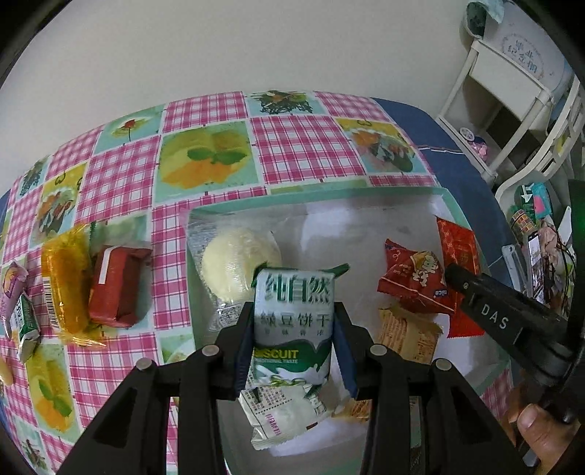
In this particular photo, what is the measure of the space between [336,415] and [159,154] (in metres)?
0.320

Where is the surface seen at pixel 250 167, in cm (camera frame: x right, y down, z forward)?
(-4.4, -9.0, 22.8)

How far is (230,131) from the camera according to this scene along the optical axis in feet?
0.811

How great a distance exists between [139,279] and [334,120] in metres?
0.320

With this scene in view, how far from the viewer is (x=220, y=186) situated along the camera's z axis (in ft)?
0.706

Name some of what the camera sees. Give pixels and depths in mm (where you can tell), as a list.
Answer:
- orange-wrapped cake (65, 284)
- dark-red wrapped bar (117, 284): 138 mm
- green-and-white biscuit pack (293, 321): 101 mm
- white box (366, 227): 213 mm
- purple sachet (13, 288)
- tan wafer pack (405, 336): 135 mm

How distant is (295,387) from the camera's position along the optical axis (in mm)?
131

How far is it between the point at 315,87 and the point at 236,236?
339mm

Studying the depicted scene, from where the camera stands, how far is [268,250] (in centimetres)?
15.9

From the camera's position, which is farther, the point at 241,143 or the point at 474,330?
the point at 241,143

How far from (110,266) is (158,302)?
2.07 inches

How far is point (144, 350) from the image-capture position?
0.142 m

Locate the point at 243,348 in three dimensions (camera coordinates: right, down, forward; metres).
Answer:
(-0.019, 0.038, 0.081)

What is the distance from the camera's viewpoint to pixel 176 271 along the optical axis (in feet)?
0.577

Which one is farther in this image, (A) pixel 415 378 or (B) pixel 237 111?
(B) pixel 237 111

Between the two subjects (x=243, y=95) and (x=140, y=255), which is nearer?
(x=140, y=255)

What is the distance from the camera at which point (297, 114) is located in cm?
27.9

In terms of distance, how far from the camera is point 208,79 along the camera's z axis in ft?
0.842
